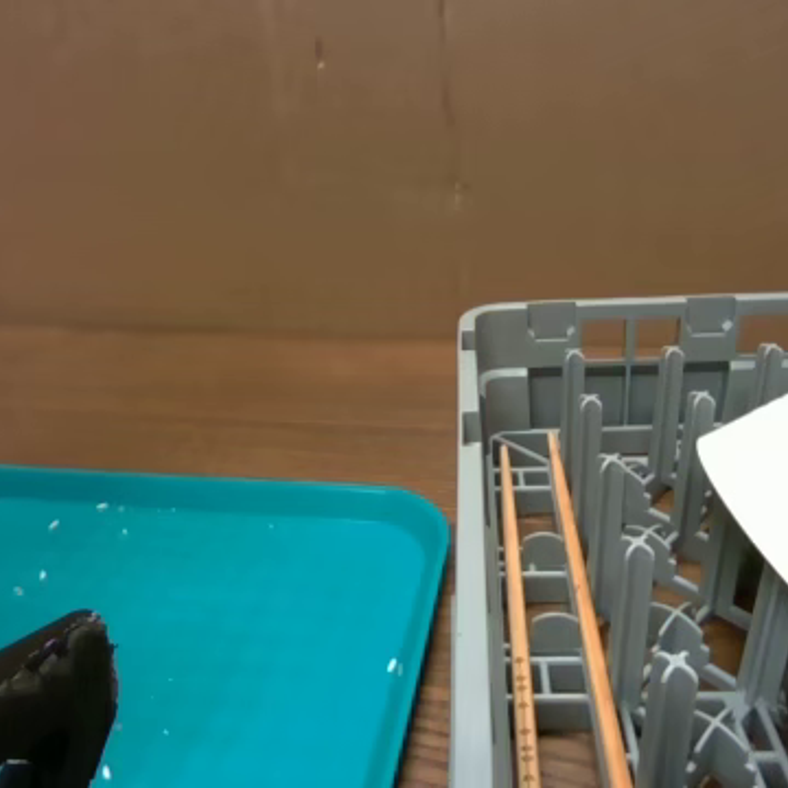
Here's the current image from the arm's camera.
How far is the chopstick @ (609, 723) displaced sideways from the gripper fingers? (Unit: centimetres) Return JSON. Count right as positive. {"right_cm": 5.4}
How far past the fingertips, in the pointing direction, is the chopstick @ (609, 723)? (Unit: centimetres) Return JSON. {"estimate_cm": 10.1}
